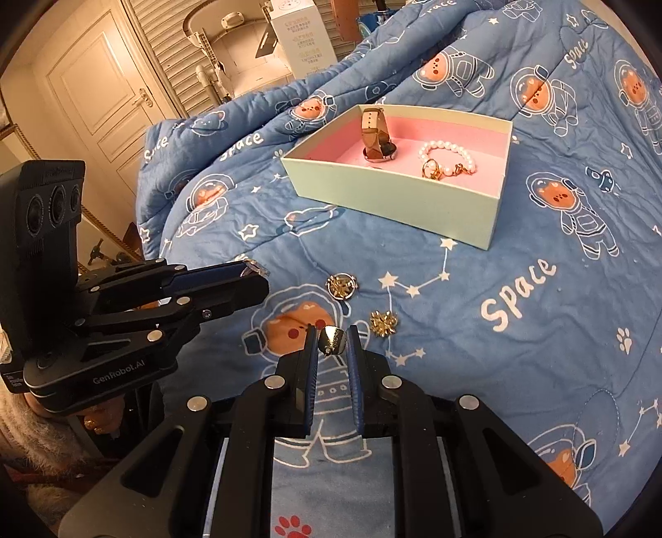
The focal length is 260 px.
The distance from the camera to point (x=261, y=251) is 226 millimetres.
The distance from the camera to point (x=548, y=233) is 148 millimetres.
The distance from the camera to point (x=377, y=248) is 192 millimetres.
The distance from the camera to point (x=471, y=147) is 235 millimetres.
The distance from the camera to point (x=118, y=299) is 116 millimetres.
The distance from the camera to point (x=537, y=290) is 130 millimetres.
